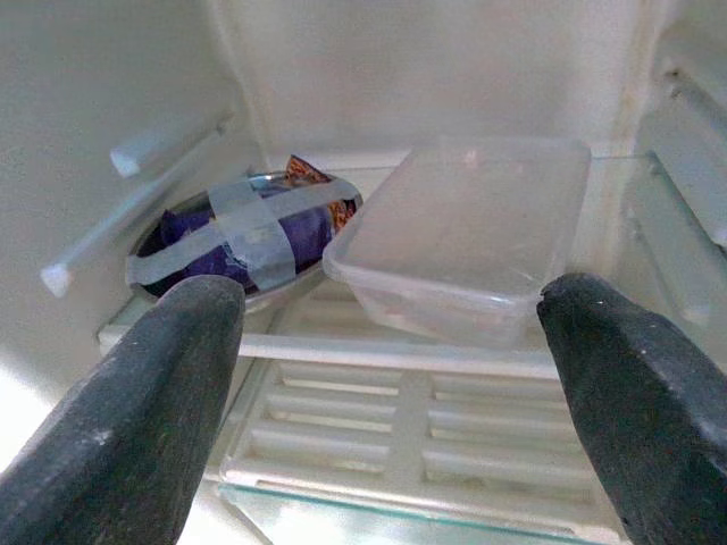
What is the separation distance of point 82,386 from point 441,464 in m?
0.312

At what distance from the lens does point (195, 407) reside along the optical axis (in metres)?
0.073

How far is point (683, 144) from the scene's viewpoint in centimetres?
30.9

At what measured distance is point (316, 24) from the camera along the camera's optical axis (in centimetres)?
38.9

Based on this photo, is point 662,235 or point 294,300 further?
point 662,235

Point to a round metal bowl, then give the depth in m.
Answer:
(266, 300), 0.247 m

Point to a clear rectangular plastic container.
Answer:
(467,239)

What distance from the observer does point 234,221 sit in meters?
0.293

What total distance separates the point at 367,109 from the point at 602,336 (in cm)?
38.0

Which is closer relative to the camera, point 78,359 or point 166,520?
point 166,520

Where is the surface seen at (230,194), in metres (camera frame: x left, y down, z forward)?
(0.097, -0.054, 0.335)

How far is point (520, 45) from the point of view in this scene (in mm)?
358

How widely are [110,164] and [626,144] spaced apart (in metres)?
0.390

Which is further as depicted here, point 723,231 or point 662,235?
point 662,235

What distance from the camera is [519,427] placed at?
1.111ft

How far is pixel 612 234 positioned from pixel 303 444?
0.328 meters

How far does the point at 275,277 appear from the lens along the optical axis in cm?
26.8

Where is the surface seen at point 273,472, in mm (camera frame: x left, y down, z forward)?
(69, 158, 355)

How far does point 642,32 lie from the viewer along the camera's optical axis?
333 millimetres
